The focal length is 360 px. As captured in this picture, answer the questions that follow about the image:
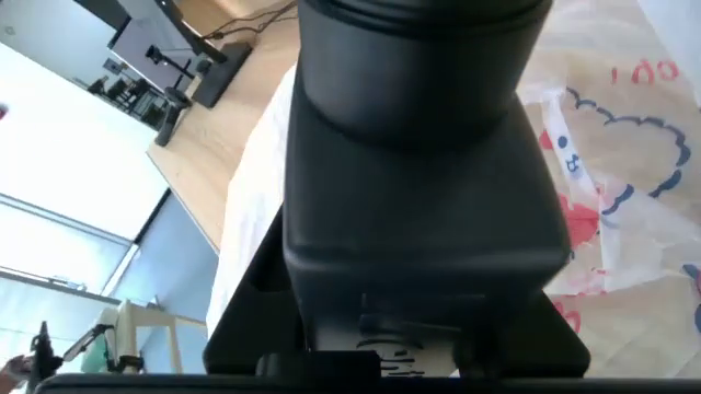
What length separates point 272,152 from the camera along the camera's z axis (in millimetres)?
208

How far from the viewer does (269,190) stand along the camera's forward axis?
205mm

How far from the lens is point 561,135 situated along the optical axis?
0.19 metres

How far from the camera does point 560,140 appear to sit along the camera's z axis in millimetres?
191

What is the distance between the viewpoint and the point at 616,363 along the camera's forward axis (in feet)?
0.45
